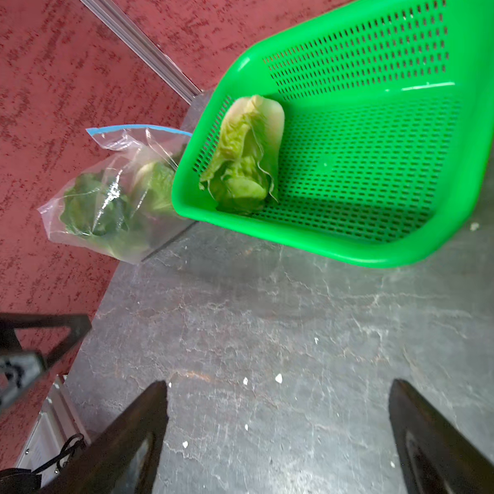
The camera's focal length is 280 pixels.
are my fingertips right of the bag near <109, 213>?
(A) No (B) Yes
(B) Yes
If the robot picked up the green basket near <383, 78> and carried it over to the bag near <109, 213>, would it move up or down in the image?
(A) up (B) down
(B) down
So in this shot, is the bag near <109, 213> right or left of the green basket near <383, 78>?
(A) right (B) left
(B) left
